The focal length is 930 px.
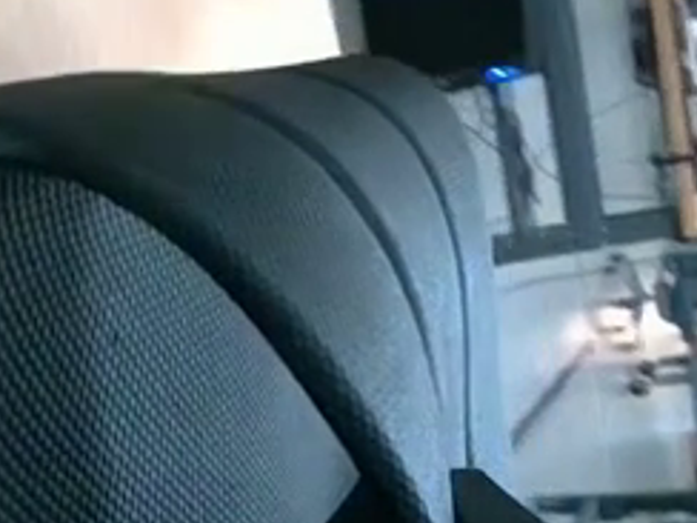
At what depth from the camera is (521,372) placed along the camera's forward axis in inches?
156.73

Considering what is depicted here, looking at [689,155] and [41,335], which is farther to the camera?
[689,155]

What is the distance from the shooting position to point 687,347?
4083mm

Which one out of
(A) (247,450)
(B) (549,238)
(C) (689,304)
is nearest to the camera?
(A) (247,450)

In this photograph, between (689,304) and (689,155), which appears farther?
(689,304)

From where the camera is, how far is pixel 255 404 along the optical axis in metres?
0.13

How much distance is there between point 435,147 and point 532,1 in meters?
2.89

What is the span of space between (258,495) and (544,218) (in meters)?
3.40

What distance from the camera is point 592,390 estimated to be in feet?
13.17

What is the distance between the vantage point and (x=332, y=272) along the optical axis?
93 mm

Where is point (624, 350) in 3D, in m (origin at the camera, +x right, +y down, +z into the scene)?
(1.203, 0.390, 4.044)

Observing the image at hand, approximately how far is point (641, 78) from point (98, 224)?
11.502ft

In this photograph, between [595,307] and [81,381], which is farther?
[595,307]

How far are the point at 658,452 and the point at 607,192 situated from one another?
1.21m

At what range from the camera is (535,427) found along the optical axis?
157.49 inches

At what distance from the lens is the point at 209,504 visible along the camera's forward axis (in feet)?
0.38

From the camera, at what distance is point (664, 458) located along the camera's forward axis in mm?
3876

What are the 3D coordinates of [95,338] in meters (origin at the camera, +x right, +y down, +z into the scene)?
(-0.028, 0.009, 0.103)

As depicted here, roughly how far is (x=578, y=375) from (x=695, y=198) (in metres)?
1.20

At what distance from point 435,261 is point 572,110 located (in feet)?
10.14

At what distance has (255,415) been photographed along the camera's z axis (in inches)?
4.96

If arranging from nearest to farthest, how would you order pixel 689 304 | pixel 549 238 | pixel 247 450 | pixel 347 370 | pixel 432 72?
1. pixel 347 370
2. pixel 247 450
3. pixel 432 72
4. pixel 549 238
5. pixel 689 304

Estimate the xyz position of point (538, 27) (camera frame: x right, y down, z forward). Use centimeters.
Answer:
(58.0, -70.6, 291.9)
